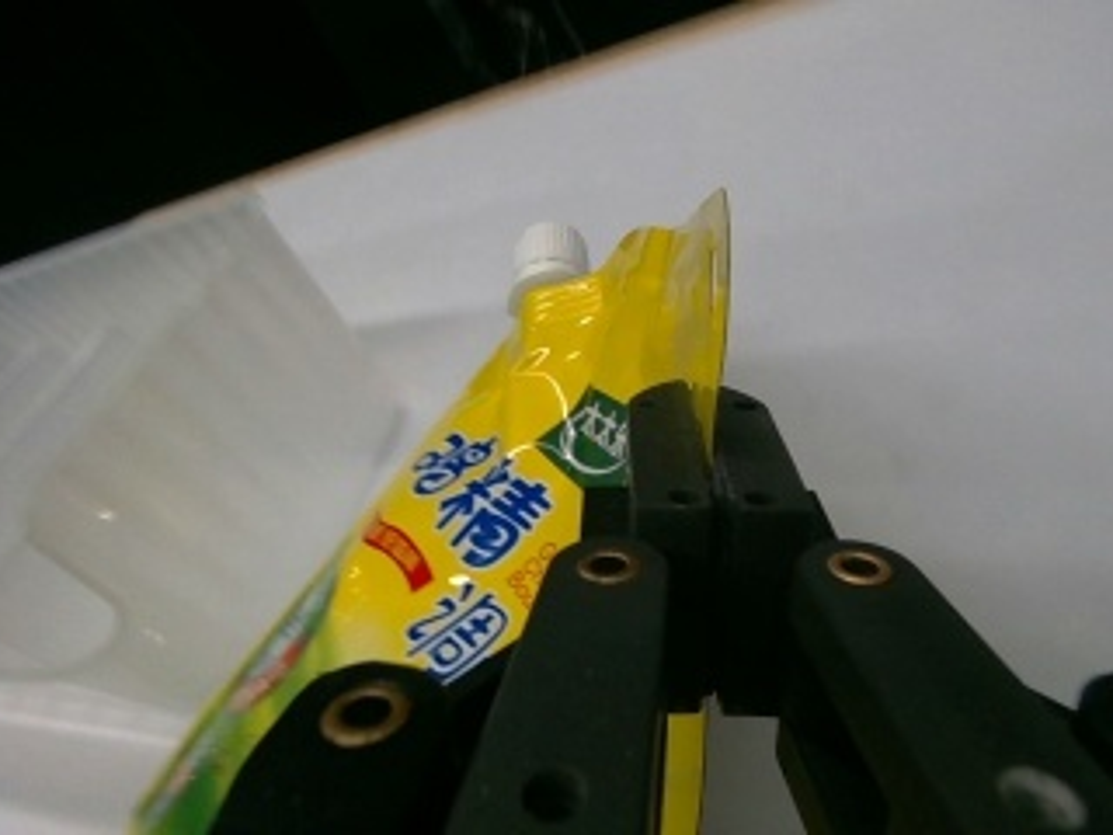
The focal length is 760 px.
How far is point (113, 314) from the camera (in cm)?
29.6
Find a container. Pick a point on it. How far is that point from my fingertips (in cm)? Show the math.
Where the fingertips would meet: pixel (684, 461), depth ≈ 11.2 cm
Container: pixel (113, 454), depth ≈ 21.2 cm
Ahead = object depth - fingertip depth = 21.2 - 11.2 = 10.0 cm
Right of the fingertips ≈ -15.4 cm
Down from the fingertips ≈ 0.4 cm
Distance = √(ahead² + right² + down²) = √(10.0² + (-15.4)² + 0.4²) = 18.4 cm
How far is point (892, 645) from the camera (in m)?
0.061
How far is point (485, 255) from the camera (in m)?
0.332
